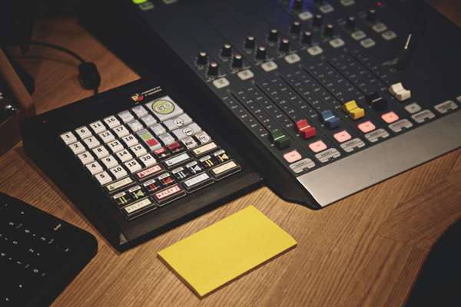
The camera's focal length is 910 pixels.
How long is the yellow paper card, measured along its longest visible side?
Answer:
12 cm
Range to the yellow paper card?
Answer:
95 cm
